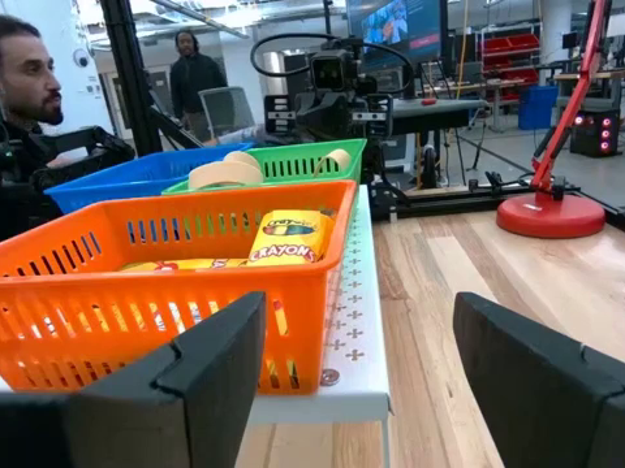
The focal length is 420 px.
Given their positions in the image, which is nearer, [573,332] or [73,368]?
[73,368]

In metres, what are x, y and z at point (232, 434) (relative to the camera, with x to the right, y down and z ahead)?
(-0.015, 0.038, 0.081)

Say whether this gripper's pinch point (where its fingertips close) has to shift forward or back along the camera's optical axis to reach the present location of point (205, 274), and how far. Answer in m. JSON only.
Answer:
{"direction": "forward", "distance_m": 0.021}

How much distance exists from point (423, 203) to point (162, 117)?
1.589 ft

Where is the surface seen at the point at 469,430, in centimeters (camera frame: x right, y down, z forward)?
(11.3, 14.1, 29.9)

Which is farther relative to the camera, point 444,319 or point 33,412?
point 444,319

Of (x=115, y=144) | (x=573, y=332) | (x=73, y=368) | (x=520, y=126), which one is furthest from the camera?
(x=520, y=126)

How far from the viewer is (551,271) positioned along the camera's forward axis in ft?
1.65

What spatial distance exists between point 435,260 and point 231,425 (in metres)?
0.52

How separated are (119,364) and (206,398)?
0.11 m

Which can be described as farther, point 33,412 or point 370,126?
point 370,126

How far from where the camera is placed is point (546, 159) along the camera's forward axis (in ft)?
2.09

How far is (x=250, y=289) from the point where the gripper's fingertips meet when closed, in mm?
38

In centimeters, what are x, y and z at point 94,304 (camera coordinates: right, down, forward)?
(-7.5, 2.4, 14.6)

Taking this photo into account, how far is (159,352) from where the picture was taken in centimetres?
7.1

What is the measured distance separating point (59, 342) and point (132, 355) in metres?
0.03

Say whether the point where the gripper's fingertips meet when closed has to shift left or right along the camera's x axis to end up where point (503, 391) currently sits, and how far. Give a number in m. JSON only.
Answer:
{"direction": "right", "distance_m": 0.025}

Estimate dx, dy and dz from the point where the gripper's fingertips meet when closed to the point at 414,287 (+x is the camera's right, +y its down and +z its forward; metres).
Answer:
(0.110, 0.046, 0.397)

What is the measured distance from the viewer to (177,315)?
14.3 cm

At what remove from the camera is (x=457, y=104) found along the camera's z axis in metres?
1.17

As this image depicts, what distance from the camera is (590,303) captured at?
16.95 inches

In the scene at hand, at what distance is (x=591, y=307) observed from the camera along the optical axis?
1.387 feet

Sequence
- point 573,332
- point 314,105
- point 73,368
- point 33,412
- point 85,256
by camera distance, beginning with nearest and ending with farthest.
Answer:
point 33,412 → point 73,368 → point 85,256 → point 573,332 → point 314,105

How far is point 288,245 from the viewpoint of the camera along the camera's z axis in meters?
0.20

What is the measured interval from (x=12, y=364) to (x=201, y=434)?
14.3 centimetres

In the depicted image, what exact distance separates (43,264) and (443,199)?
0.71 metres

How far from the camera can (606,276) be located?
18.80 inches
